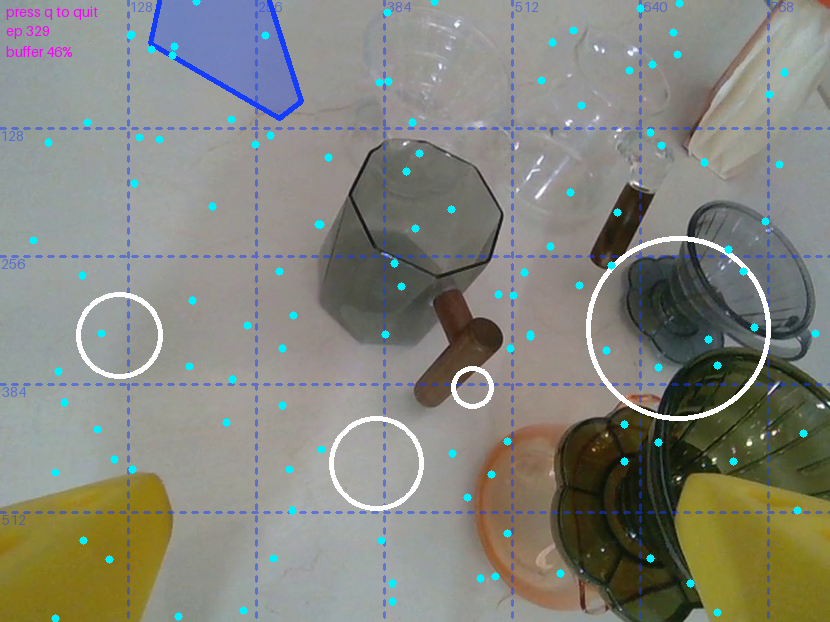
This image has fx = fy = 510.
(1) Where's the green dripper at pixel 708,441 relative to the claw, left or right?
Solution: I'm going with right.
